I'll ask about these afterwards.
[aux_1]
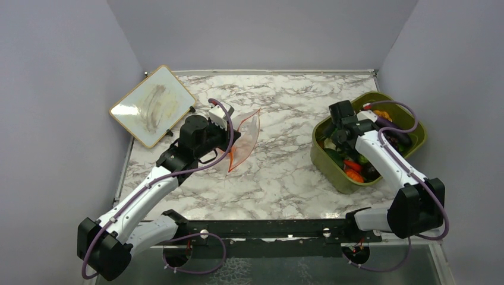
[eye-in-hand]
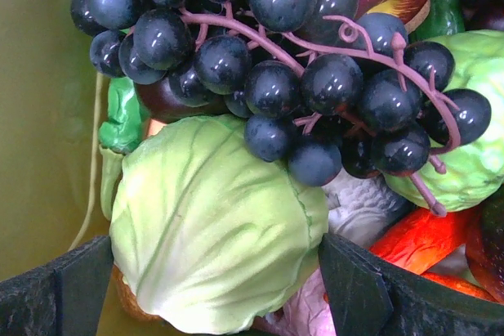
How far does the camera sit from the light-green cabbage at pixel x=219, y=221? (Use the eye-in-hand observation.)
roughly 12.4 centimetres
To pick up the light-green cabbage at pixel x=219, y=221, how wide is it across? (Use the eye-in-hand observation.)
roughly 8.5 centimetres
